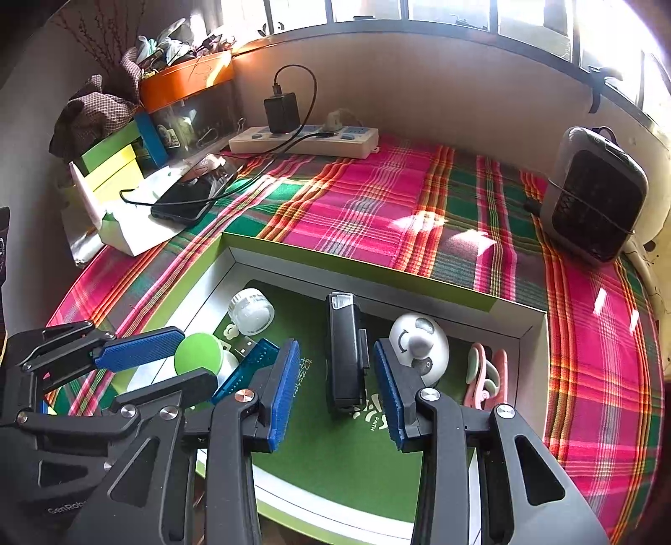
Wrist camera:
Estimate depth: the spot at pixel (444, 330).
15.6 centimeters, roughly.

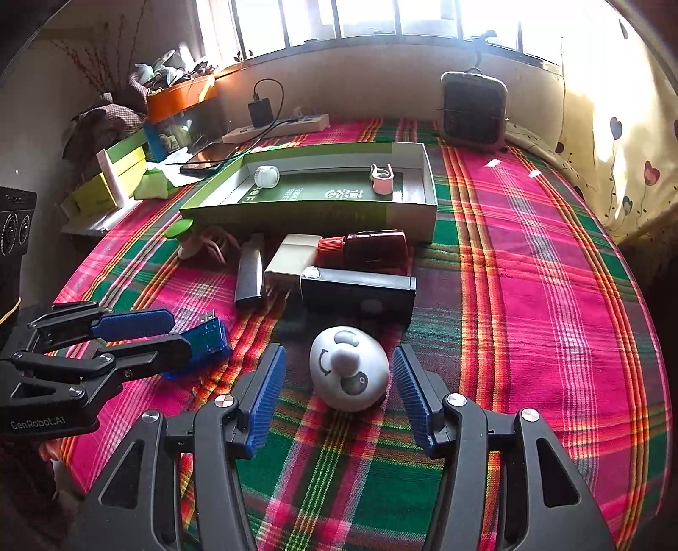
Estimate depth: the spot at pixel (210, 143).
62.2 centimeters, roughly.

